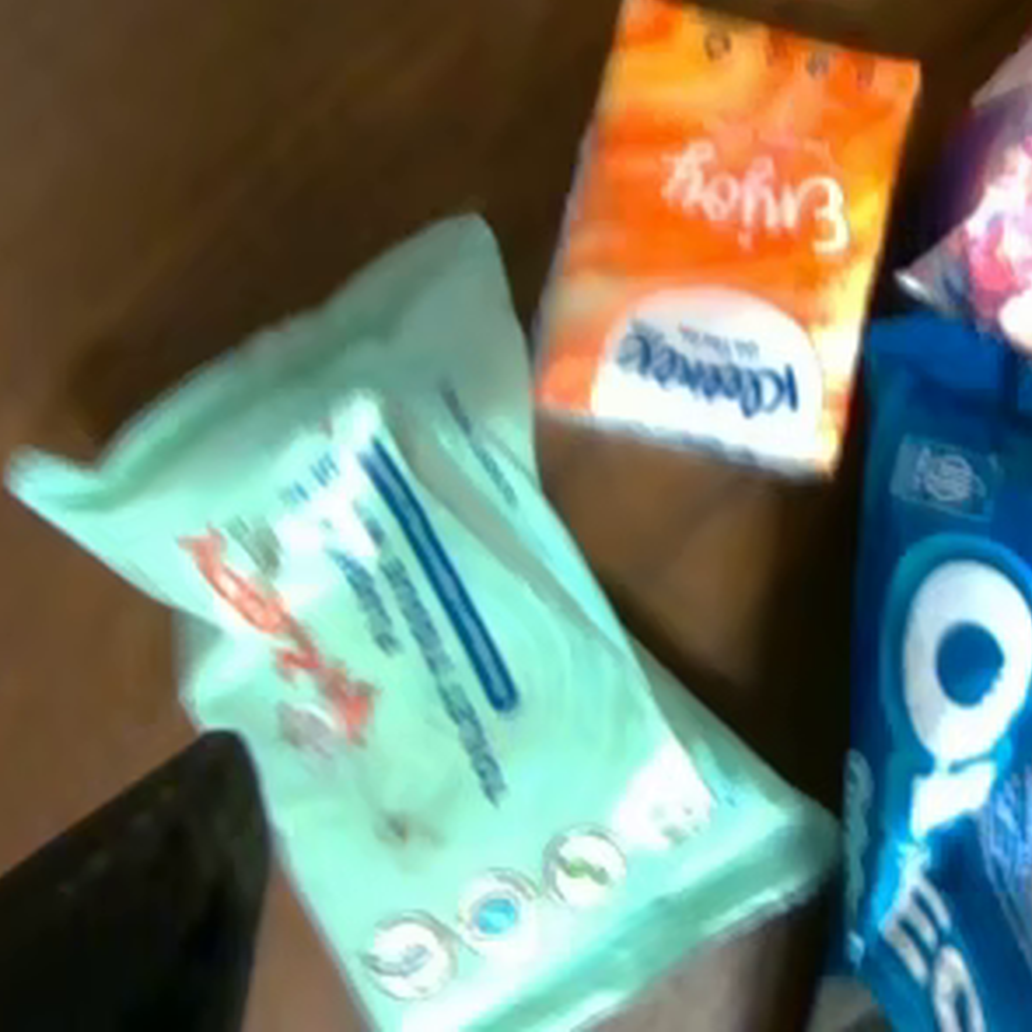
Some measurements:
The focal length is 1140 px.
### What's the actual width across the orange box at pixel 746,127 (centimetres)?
5.1 centimetres.

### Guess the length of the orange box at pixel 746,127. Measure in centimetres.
7.2 centimetres.

